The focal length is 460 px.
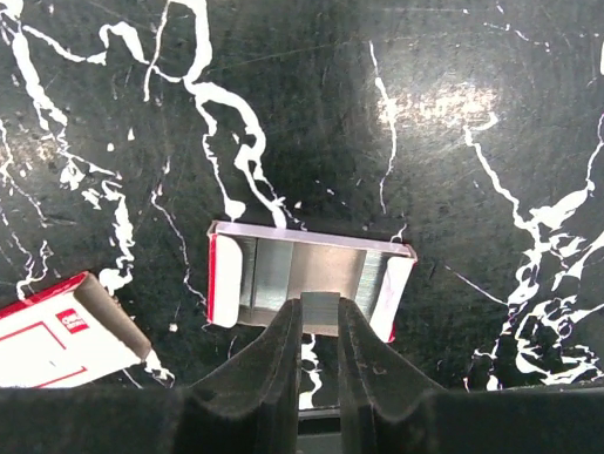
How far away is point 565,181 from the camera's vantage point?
15.0cm

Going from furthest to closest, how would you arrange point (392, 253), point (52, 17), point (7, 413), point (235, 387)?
point (392, 253) > point (52, 17) > point (235, 387) > point (7, 413)

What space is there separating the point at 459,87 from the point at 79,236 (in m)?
0.14

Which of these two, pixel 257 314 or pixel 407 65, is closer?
pixel 407 65

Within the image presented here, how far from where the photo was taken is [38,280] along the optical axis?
0.575 ft

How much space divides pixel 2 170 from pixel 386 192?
126 mm

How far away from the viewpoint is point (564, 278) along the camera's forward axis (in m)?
0.17

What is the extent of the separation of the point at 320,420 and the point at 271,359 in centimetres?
13.5

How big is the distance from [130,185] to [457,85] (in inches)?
4.30

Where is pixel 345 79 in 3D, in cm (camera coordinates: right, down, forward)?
(1.3, -4.4, 13.8)

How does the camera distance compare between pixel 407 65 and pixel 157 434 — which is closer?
pixel 157 434

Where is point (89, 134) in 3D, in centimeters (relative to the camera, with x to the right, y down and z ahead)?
(-6.6, -2.9, 14.8)

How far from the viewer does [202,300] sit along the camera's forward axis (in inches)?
7.00

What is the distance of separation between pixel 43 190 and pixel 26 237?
21 mm

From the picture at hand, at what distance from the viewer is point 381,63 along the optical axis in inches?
5.34

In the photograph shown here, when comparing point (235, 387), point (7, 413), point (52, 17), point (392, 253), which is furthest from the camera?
point (392, 253)

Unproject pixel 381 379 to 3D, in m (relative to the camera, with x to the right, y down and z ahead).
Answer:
(0.015, 0.028, 0.083)

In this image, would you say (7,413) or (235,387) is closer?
(7,413)

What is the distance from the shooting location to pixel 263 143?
148mm

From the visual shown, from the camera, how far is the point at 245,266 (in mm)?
163

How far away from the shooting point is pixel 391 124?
0.472ft

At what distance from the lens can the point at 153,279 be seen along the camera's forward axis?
174mm

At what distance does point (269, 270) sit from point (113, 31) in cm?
8.8
